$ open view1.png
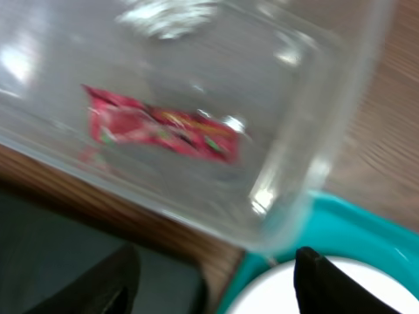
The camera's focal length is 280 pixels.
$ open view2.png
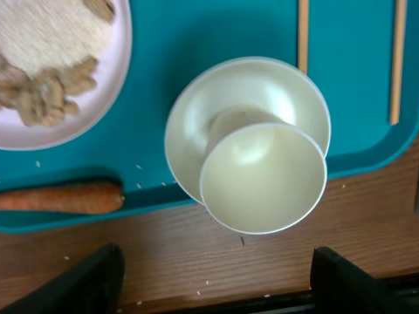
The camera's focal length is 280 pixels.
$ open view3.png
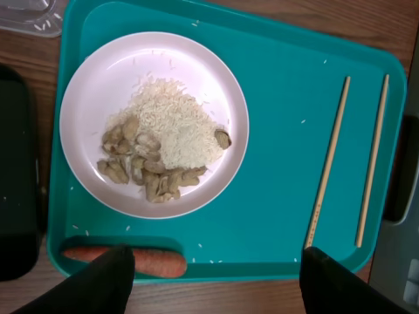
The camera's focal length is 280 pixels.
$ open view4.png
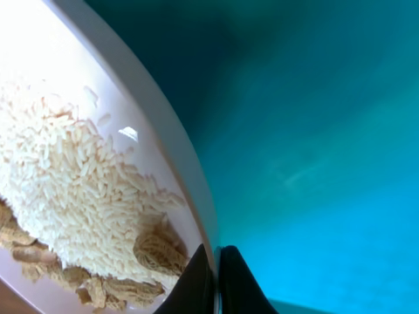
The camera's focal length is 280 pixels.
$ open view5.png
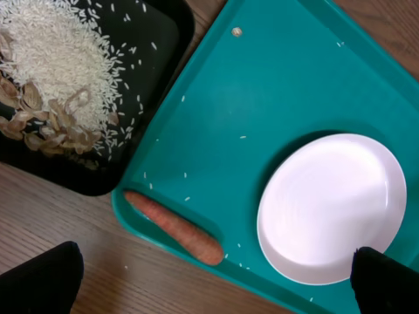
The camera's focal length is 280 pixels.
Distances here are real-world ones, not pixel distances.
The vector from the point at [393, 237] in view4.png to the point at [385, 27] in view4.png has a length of 12 cm.
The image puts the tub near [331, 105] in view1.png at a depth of 25 cm.
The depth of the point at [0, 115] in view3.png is 27 cm.
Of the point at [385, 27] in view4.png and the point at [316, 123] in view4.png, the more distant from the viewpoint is the point at [316, 123] in view4.png.
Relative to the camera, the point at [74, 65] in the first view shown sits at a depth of 27 cm.
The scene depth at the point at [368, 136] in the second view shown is 25 cm.
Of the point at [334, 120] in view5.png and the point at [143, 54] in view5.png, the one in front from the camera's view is the point at [143, 54] in view5.png.
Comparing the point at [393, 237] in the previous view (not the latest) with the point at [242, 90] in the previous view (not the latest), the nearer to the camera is the point at [242, 90] in the previous view (not the latest).
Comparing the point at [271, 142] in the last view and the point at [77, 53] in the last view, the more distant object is the point at [271, 142] in the last view.
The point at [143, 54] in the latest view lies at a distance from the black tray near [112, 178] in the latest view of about 12 cm.
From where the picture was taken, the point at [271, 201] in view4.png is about 17 cm away.
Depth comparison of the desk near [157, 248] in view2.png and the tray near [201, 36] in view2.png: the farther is the desk.
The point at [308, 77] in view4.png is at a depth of 13 cm.
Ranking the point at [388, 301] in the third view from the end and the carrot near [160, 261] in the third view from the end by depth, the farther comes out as the carrot near [160, 261] in the third view from the end.
